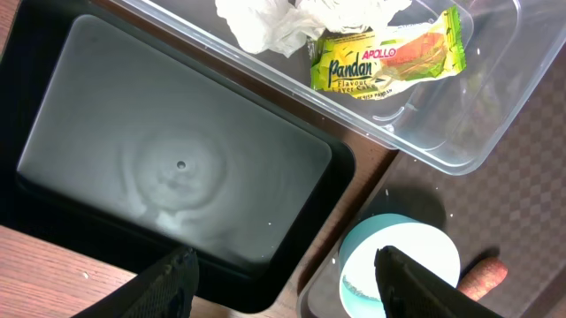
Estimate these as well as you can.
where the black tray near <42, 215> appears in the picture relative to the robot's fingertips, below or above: above
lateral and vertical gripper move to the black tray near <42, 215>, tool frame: left 21.4 cm, down 8.3 cm
